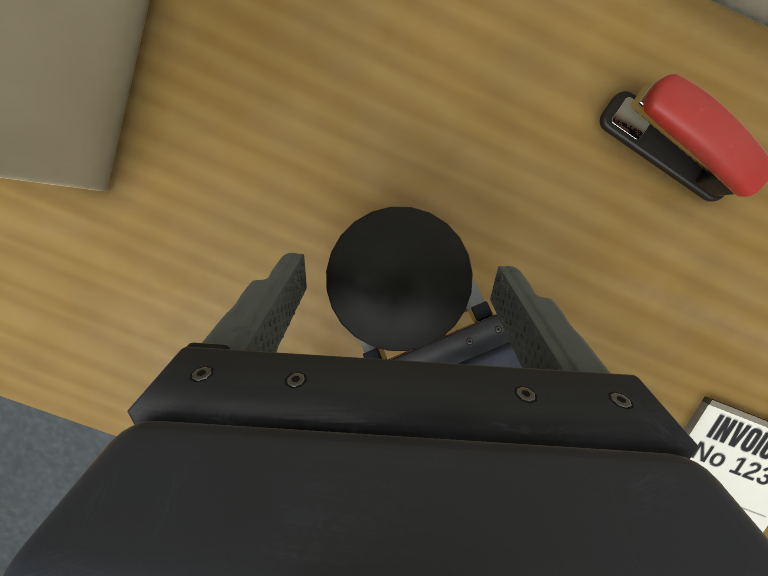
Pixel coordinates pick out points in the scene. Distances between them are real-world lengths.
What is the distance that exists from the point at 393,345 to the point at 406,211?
0.064 metres

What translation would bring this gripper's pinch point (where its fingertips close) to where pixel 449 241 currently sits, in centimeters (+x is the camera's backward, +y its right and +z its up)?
(1.6, 2.2, 1.6)

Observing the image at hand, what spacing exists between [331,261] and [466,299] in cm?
6.6

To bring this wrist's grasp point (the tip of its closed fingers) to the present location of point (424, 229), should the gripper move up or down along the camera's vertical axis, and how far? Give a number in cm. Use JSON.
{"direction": "up", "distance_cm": 2.1}

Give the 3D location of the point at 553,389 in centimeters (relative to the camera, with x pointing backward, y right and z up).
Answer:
(-7.2, 3.8, -2.3)

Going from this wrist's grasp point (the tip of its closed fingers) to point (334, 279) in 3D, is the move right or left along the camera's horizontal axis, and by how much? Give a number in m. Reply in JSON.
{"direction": "left", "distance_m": 0.031}

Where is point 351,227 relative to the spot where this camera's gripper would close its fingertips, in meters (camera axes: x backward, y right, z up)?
(0.016, -0.023, 0.022)

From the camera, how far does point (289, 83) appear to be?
31.2 cm

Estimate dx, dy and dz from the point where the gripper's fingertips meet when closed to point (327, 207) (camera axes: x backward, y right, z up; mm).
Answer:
(-169, -67, 78)

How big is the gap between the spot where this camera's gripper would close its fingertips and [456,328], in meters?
0.210

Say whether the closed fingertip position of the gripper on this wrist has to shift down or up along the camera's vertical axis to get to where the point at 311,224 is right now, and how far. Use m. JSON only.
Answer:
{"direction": "up", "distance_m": 0.061}

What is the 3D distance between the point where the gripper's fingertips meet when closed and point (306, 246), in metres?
0.202

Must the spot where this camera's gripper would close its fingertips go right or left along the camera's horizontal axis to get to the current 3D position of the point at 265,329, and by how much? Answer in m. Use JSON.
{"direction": "left", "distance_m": 0.050}

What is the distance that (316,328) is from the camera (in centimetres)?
35.6

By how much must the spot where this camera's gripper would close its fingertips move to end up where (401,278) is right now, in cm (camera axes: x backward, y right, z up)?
(1.2, 0.0, -0.1)

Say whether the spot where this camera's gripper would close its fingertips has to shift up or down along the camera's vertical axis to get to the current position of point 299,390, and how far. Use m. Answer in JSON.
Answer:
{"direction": "down", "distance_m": 0.027}

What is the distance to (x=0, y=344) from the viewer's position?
0.365 metres

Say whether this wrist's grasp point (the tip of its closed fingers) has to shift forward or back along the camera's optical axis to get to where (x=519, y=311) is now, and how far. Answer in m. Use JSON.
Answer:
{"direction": "back", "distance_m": 0.034}

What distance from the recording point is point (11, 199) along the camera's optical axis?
336 mm

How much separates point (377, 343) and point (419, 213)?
6.5cm
